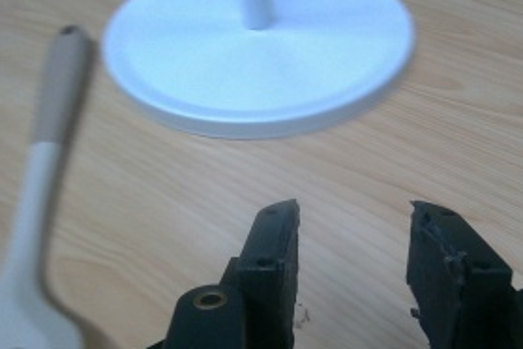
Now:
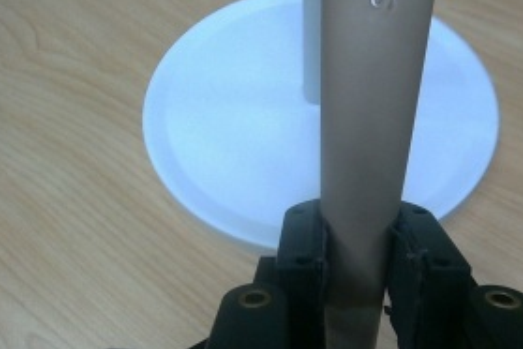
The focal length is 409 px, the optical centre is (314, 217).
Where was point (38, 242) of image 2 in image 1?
[4, 136]
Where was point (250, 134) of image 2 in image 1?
[199, 51]
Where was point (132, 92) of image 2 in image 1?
[97, 34]
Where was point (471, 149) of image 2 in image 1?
[389, 53]
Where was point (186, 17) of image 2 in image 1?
out of view
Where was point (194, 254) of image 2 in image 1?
[146, 137]
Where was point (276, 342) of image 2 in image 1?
on the gripper
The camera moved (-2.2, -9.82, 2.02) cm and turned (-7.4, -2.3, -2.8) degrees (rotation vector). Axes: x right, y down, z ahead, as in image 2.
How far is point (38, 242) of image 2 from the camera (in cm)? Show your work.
In image 1: (4, 136)
Lens distortion: small
Corrected for the turn = (4, 136) rotated by (7.4, 2.3, 2.8) degrees = (24, 68)
Parallax in y = 68 - 242 = -174 px
Pixels from centre = 68 - 217 = -149 px
Depth = (focal length × move down - pixels from centre × move ahead) / parallax = (409 × (-9.82) - (-149) × 2.02) / (-174) = (-4016.38 - (-300.98)) / (-174) = -3715.4 / (-174) = 21.4 cm
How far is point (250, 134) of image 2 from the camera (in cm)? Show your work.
In image 1: (199, 51)
Lens distortion: small
Corrected for the turn = (199, 51) rotated by (7.4, 2.3, 2.8) degrees = (220, -18)
Parallax in y = -18 - 134 = -152 px
Pixels from centre = -18 - 217 = -235 px
Depth = (focal length × move down - pixels from centre × move ahead) / parallax = (409 × (-9.82) - (-235) × 2.02) / (-152) = (-4016.38 - (-474.7)) / (-152) = -3541.68 / (-152) = 23.3 cm
